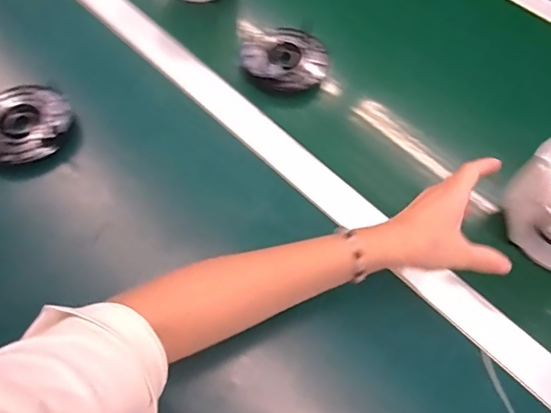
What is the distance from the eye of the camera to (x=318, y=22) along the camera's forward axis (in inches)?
41.29

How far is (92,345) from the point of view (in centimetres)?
24.3

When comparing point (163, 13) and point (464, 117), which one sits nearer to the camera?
point (163, 13)

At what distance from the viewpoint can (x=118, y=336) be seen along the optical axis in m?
0.26

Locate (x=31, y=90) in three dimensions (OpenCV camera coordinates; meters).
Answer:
(-0.267, -0.127, 0.488)

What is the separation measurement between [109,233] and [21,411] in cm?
27.0

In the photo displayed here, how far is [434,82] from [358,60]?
0.18 m

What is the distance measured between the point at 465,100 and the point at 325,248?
0.83 meters

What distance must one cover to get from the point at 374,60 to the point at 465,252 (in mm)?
822

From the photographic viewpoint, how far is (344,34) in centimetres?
106.4

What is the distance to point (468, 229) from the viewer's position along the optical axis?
0.51 metres

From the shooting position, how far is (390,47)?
106.1 cm

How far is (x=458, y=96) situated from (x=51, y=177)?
0.88 meters

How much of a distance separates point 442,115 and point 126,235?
2.785 ft

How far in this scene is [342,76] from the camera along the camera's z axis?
1.12 m

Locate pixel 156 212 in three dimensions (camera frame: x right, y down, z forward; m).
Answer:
(-0.122, 0.005, 0.464)

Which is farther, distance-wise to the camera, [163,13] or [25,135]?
[163,13]

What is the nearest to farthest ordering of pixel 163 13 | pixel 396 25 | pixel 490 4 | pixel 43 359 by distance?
1. pixel 43 359
2. pixel 163 13
3. pixel 490 4
4. pixel 396 25

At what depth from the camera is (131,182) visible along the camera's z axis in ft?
1.56

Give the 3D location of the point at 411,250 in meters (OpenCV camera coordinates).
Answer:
(0.101, 0.032, 0.349)

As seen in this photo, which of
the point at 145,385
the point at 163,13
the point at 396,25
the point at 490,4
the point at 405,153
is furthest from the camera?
the point at 396,25

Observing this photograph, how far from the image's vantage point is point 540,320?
0.51 metres

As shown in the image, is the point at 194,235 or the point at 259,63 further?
the point at 259,63
